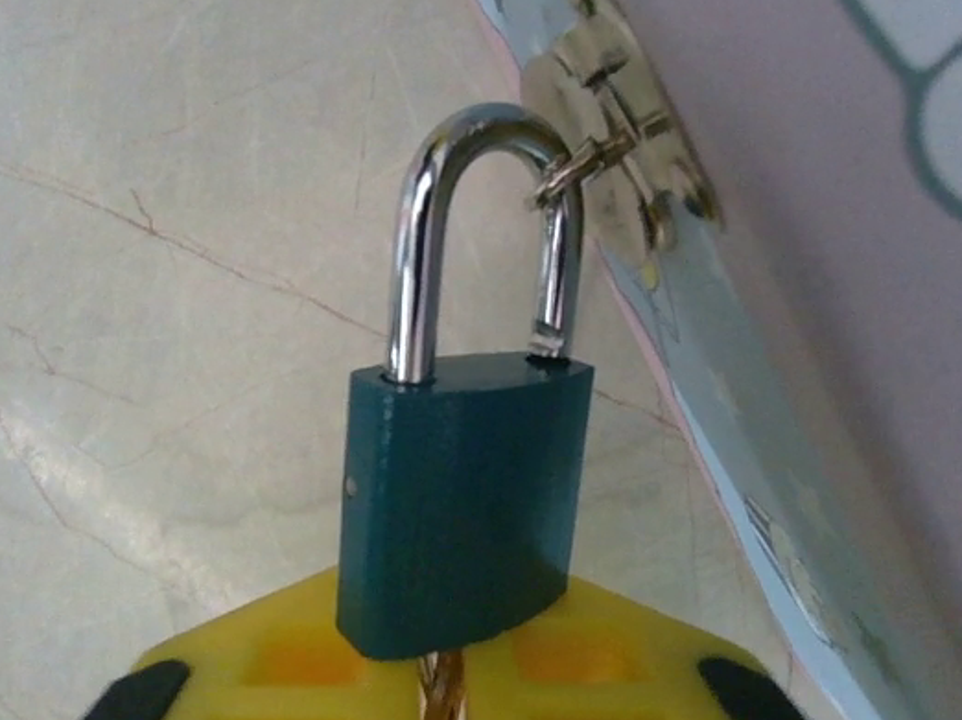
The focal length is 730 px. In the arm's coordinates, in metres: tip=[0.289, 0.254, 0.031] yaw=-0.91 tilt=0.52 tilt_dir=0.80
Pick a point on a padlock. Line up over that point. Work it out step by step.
Padlock: at (467, 503)
Going straight down, the gripper lands at: (441, 584)
Gap right in the picture ≈ 0.005 m
Gap up in the picture ≈ 0.016 m
Picture right, in the arm's axes = (cos(yaw), sin(yaw)) = (cos(-0.91), sin(-0.91)) = (0.614, -0.790)
Picture up, in the arm's axes = (-sin(yaw), cos(yaw)) = (0.790, 0.614)
Move = gap right * picture right + gap up * picture up = 0.005 * (0.614, -0.790) + 0.016 * (0.790, 0.614) = (0.016, 0.006) m
Goal = tip + move = (0.289, 0.254) + (0.016, 0.006) = (0.305, 0.260) m
Length of the move = sqrt(0.016^2 + 0.006^2) = 0.017 m
Already lined up (within 0.02 m)? 0.017 < 0.02, so yes
